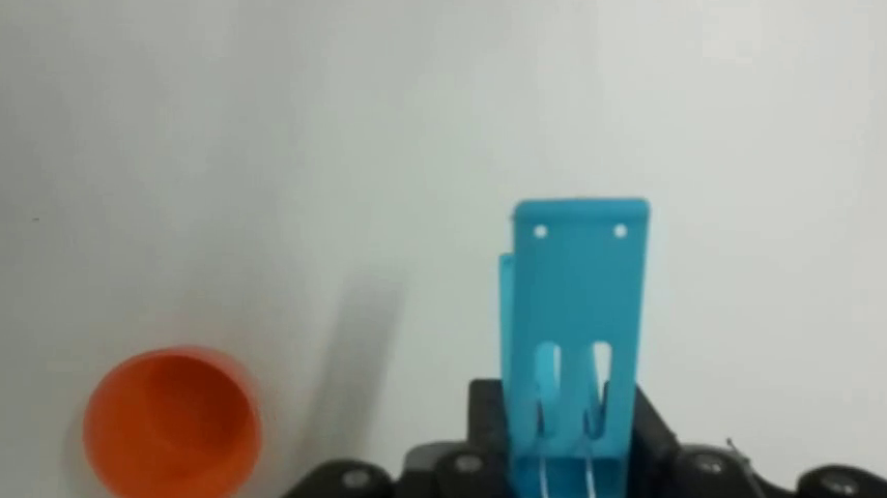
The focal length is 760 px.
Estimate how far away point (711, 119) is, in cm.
28.6
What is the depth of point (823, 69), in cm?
28.5
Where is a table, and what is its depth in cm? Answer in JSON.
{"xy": [829, 215], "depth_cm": 29.6}
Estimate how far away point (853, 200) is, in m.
0.29
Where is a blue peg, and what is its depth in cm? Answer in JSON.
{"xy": [578, 289], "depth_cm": 13.7}
